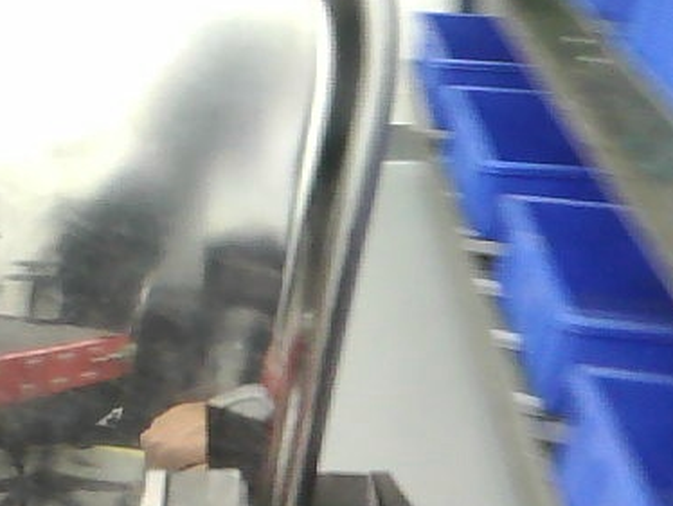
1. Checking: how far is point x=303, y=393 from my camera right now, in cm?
10.0
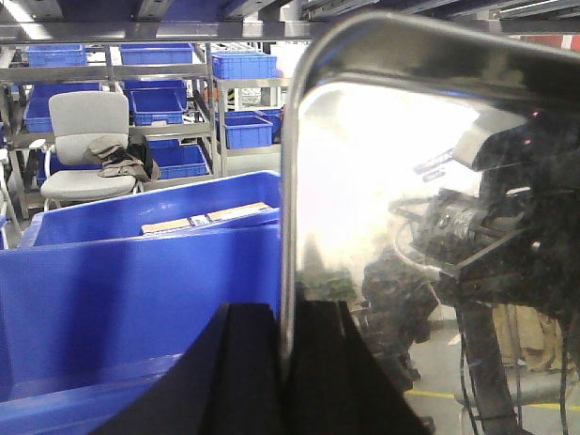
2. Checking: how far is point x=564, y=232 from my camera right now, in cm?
19.7
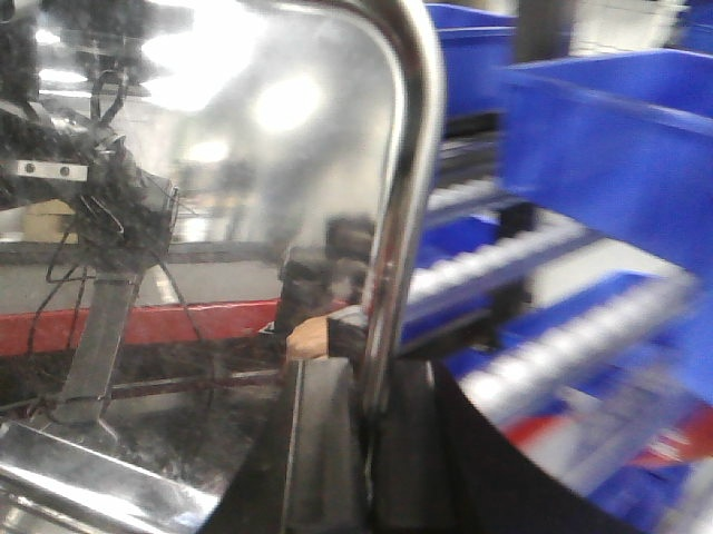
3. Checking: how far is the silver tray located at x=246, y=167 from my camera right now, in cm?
13.3
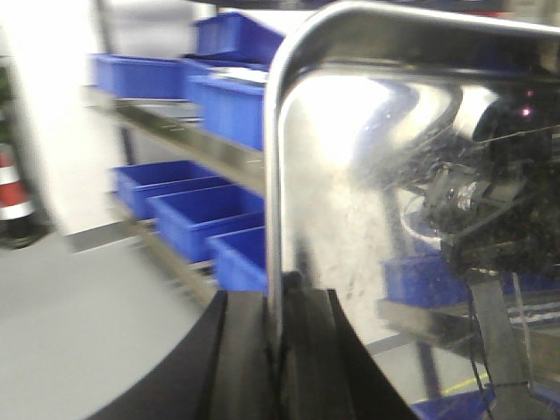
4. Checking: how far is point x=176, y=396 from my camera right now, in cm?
7.4
